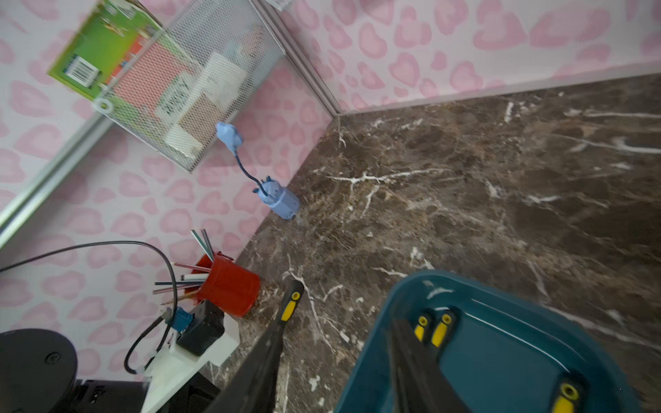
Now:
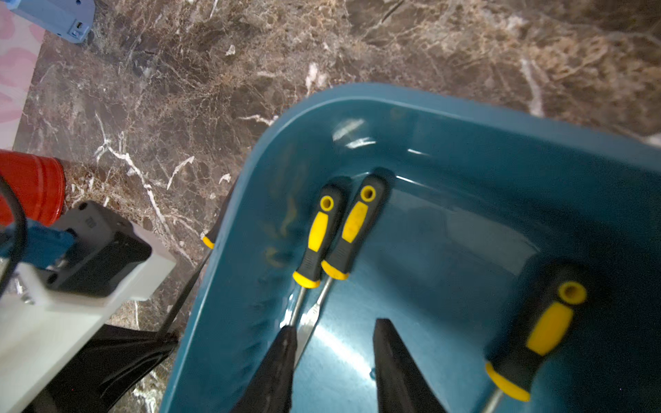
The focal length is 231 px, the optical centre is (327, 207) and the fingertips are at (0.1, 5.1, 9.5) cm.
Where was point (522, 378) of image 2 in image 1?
out of view
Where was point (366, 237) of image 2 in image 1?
[447, 344]
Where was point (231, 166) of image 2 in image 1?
[364, 293]
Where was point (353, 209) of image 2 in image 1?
[438, 326]
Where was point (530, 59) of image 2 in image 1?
[533, 261]
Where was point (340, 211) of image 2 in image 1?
[430, 326]
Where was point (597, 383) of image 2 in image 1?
out of view
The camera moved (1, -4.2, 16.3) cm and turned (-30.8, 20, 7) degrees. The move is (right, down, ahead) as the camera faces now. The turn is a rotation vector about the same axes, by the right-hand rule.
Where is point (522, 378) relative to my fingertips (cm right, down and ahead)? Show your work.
Same point in image 1: out of view, so can't triangulate
Depth ≈ 9.9 cm
Right of the camera ≈ 8.3 cm
Down from the camera ≈ 6.9 cm
From the fingertips = (right, down, depth) − fingertips = (8.3, 6.9, 9.9) − (0.1, 5.1, 9.5) = (8.2, 1.8, 0.4) cm
Is that point where the fingertips would close? no
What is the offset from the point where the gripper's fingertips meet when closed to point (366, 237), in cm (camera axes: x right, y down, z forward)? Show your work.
Same point in image 1: (447, 344)
Lens distortion: small, but non-square pixels can throw off triangulation
Depth ≈ 13.9 cm
Right of the camera = (x − centre x) × depth / focal length = (366 − 327) × 13.9 / 231 = 2.3 cm
Down from the camera = (y − centre y) × depth / focal length = (237 − 207) × 13.9 / 231 = 1.8 cm
From the fingertips = (right, down, depth) − fingertips = (2.3, 1.8, 13.9) − (0.1, 5.1, 9.5) = (2.2, -3.3, 4.4) cm
Is that point where the fingertips would close? no
